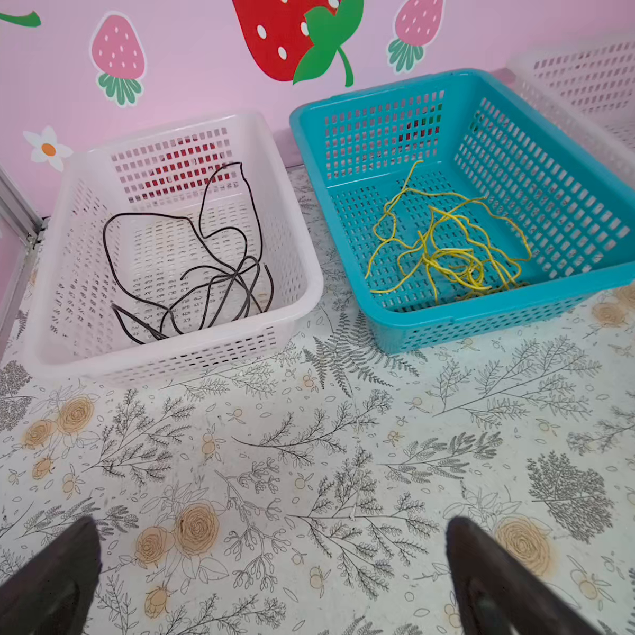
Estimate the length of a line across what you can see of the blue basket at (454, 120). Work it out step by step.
Physical span ~ 26.4 cm
Edge pixels: (336, 245), (586, 152)
Span in pixels = sqrt((586 - 336)**2 + (245 - 152)**2) = 267 px
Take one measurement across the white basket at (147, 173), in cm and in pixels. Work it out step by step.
Physical span ~ 26.4 cm
Edge pixels: (34, 295), (301, 213)
Span in pixels = sqrt((301 - 34)**2 + (295 - 213)**2) = 279 px
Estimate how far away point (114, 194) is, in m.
0.512
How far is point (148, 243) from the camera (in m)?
0.511
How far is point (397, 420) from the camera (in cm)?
33.6
